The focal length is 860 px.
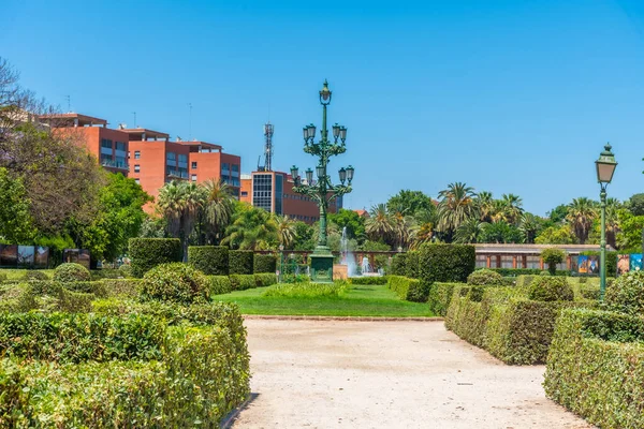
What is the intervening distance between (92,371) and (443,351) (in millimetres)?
11705

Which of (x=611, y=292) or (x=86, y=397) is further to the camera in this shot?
(x=611, y=292)

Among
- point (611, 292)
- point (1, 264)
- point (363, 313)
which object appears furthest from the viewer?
point (1, 264)

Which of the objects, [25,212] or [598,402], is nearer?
[598,402]

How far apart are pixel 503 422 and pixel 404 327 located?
44.1 ft

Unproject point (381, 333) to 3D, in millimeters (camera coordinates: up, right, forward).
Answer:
(-2854, 1434, 20609)

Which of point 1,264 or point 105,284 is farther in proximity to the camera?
point 1,264

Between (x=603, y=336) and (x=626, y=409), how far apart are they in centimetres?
201

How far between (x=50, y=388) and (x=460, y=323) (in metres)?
15.3

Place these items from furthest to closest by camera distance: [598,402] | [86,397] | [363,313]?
[363,313] > [598,402] > [86,397]

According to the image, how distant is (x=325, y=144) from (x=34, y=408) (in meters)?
32.7

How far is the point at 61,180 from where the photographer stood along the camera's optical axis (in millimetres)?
41812

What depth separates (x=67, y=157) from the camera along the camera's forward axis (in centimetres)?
4269

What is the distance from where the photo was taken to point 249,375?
413 inches

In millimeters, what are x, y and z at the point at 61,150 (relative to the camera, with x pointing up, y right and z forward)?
(3142, -12804, 42125)

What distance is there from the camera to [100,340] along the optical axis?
22.6ft

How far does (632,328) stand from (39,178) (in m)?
34.4

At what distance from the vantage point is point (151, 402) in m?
5.62

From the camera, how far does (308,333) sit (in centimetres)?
2031

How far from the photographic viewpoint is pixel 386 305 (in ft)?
93.4

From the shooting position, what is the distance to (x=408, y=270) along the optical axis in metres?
35.8

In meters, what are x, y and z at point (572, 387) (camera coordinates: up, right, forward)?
(-1.92, 2.78, 9.49)

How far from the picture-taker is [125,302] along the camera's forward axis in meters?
10.6
